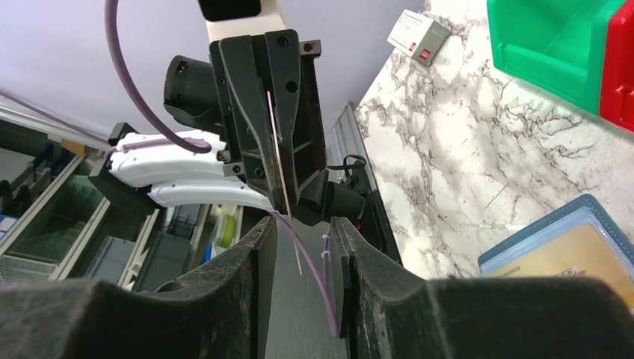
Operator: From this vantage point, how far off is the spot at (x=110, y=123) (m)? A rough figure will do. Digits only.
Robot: 0.69
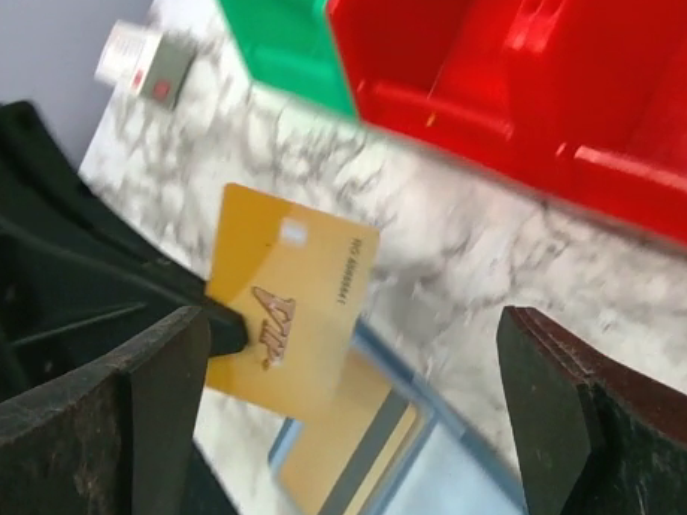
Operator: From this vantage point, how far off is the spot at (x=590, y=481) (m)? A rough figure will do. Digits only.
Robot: 0.09
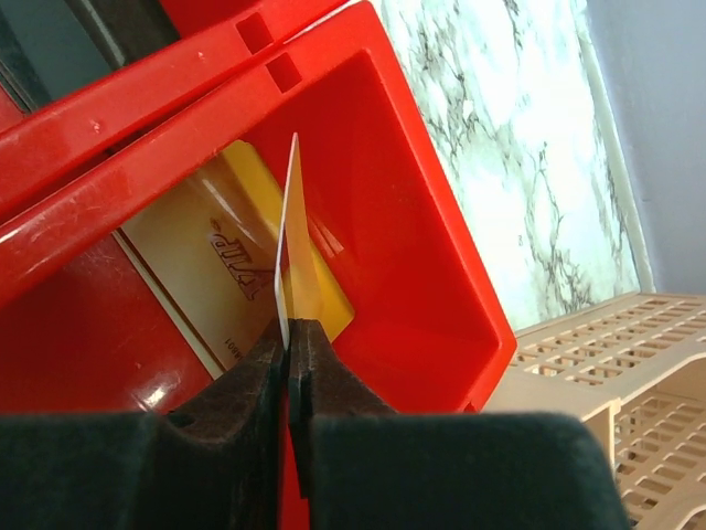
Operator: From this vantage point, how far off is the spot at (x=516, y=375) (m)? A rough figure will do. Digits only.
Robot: 0.23
